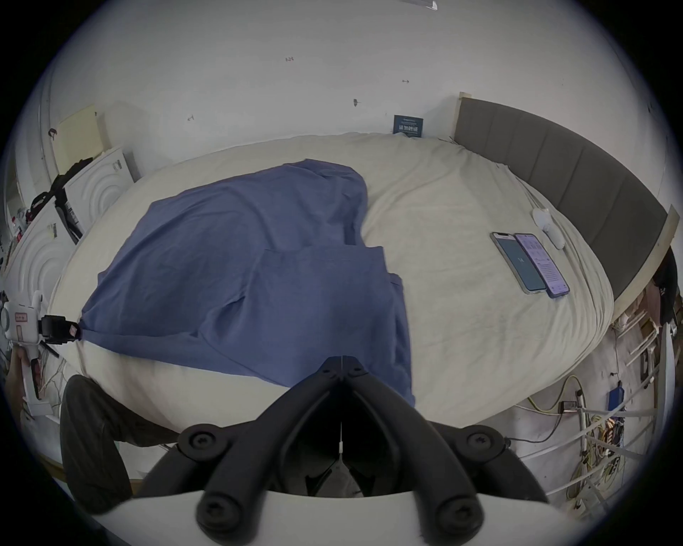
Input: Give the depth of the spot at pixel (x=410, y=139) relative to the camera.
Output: That's 79.4cm.
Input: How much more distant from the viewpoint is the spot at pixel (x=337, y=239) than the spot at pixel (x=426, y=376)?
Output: That's about 11.8cm.
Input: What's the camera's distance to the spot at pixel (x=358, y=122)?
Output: Estimated at 92.2cm.
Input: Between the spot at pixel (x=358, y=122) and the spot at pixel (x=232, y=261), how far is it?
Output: About 107.6cm.
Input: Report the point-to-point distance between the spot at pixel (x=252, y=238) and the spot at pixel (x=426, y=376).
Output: I'd say 31.8cm.
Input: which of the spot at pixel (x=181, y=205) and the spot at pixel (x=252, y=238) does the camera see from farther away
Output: That would be the spot at pixel (x=181, y=205).
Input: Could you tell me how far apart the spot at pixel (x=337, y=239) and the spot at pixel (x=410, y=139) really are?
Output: Estimated: 84.2cm.
